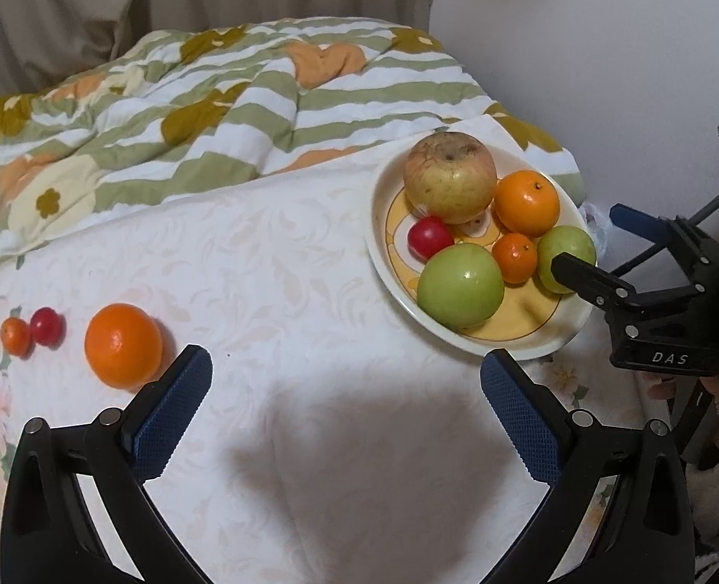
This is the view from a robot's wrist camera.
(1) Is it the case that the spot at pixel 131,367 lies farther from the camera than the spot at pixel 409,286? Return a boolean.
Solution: False
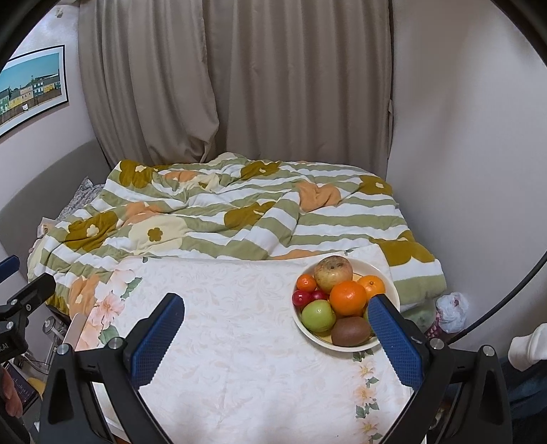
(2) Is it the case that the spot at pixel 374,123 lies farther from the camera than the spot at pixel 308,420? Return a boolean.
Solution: True
